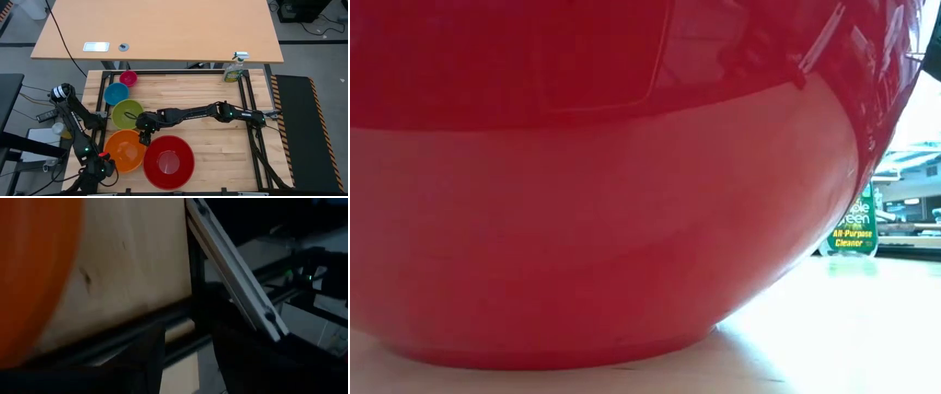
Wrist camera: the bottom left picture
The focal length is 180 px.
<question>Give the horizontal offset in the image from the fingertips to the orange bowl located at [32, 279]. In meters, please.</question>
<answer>From here, 0.124 m to the left.</answer>
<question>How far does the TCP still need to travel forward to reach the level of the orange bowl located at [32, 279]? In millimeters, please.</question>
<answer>Roughly 39 mm ahead of the tips.</answer>
